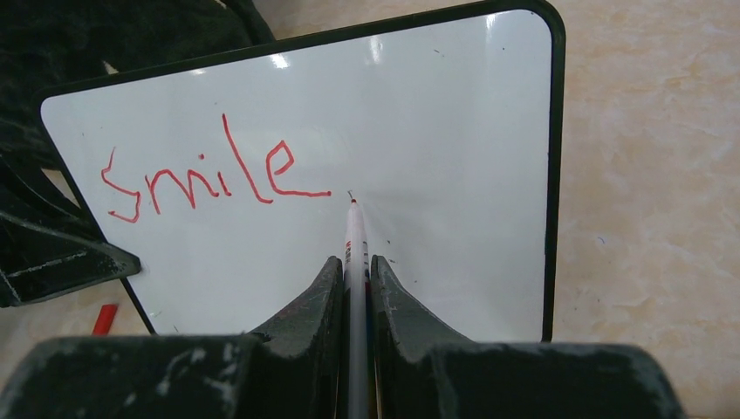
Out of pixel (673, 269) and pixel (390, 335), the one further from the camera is pixel (673, 269).
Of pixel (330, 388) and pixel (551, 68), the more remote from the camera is pixel (551, 68).
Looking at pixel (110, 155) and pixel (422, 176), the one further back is pixel (110, 155).
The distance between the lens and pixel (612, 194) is 31.1 cm.
